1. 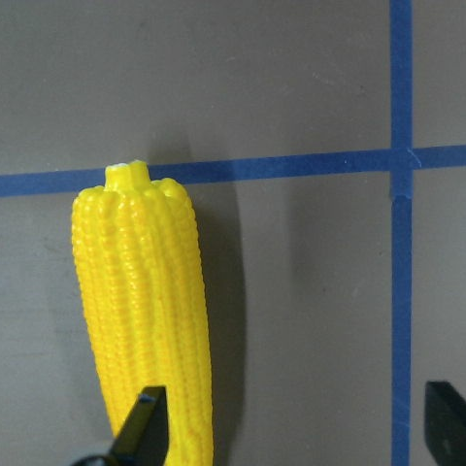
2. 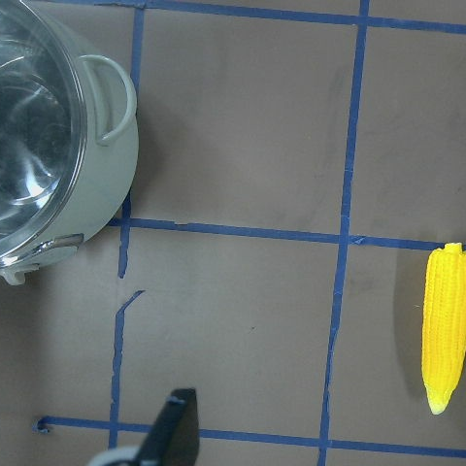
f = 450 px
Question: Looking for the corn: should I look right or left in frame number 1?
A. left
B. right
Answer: A

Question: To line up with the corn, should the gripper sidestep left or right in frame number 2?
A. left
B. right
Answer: B

